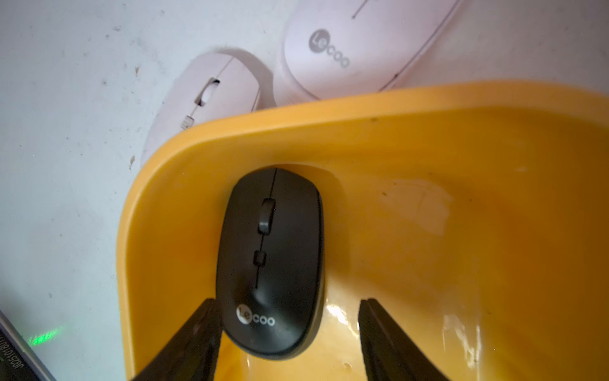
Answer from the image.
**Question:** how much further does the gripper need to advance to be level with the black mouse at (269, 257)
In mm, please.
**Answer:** 19

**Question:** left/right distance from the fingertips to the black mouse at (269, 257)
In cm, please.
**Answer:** left: 1.3

